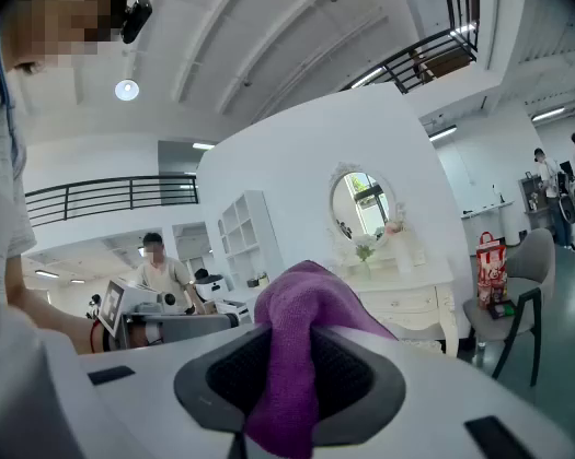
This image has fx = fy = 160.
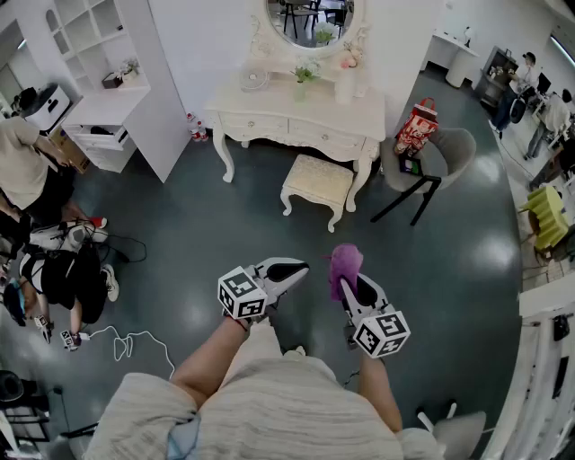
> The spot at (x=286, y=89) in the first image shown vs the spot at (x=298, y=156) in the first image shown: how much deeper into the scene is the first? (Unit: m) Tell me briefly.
Something like 2.71 m.
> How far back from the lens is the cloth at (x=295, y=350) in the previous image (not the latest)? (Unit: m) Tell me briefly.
Around 0.09 m.
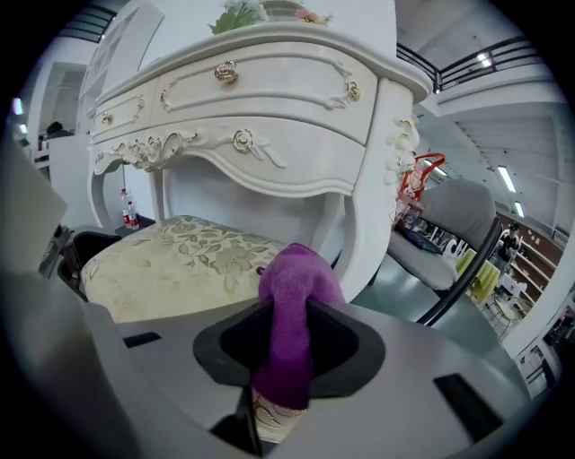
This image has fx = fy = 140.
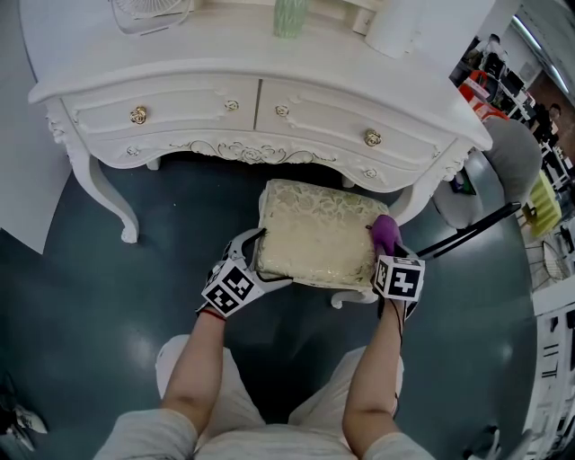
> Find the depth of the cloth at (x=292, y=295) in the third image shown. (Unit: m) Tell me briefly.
Estimated at 0.10 m.
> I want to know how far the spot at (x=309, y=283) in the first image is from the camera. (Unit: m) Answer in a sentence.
That's 0.11 m.
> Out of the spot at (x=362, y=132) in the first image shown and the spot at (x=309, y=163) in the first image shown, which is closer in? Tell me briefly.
Closer: the spot at (x=362, y=132) in the first image shown
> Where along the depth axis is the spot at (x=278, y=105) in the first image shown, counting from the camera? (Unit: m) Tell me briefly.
4.75 m from the camera.
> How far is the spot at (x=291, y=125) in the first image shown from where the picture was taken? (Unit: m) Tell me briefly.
Roughly 1.58 m from the viewpoint.
